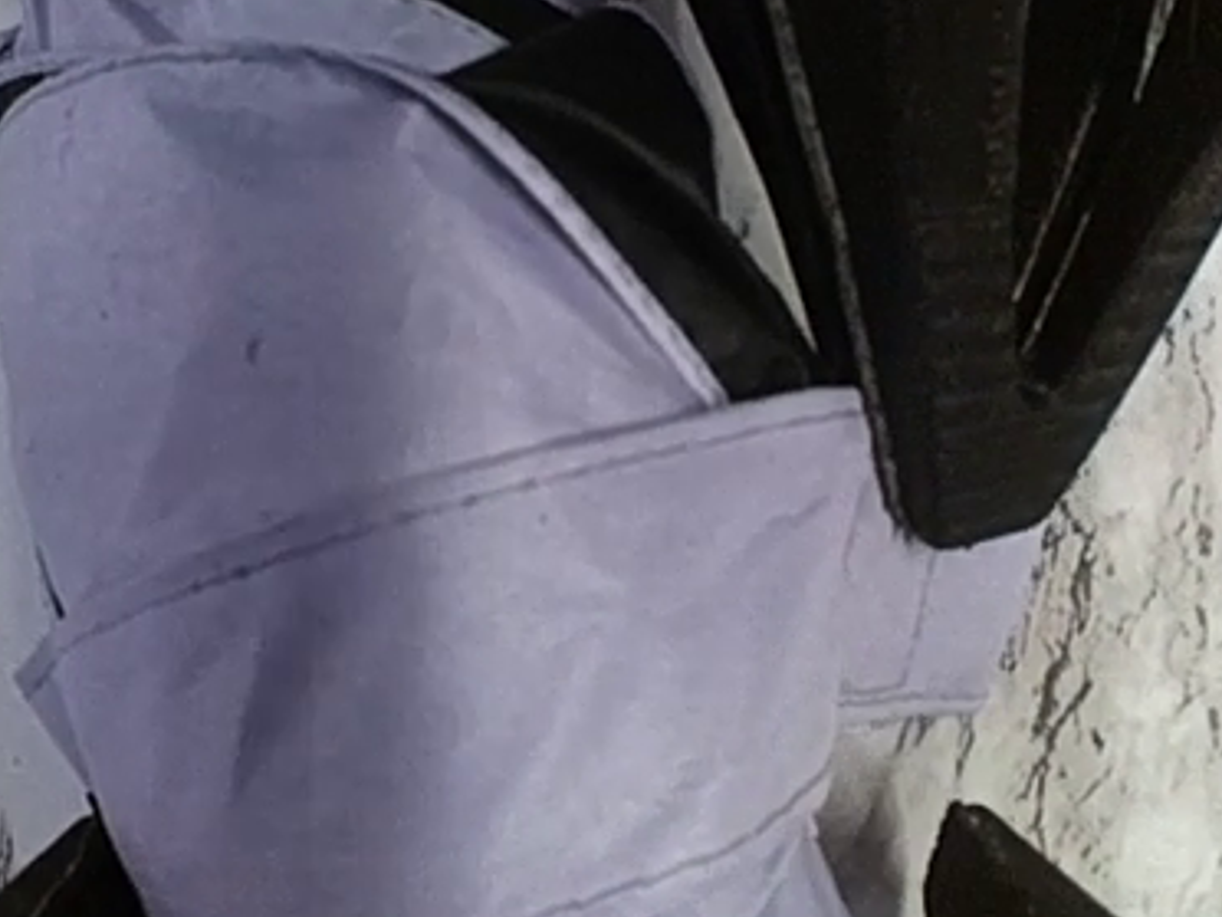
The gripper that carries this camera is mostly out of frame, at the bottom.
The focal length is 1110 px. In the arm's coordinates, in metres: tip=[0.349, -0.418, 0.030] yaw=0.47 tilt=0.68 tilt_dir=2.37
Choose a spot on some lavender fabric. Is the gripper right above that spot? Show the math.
Lavender fabric: at (471, 642)
Spot straight below the gripper: (534, 882)
Offset right in the image ≈ 0.003 m
Offset up in the image ≈ 0.026 m
Image right, in the arm's axes = (cos(yaw), sin(yaw)) = (cos(0.47), sin(0.47)) = (0.892, 0.453)
Image up, in the arm's axes = (-sin(yaw), cos(yaw)) = (-0.453, 0.892)
Move = offset right × image right + offset up × image up = 0.003 × (0.892, 0.453) + 0.026 × (-0.453, 0.892) = (-0.009, 0.025) m
Goal = tip + move = (0.349, -0.418) + (-0.009, 0.025) = (0.340, -0.393) m
Length of the move = √((-0.009)² + 0.025²) = 0.027 m
Lined up (within 0.02 m)? 0.027 ≥ 0.02, so no
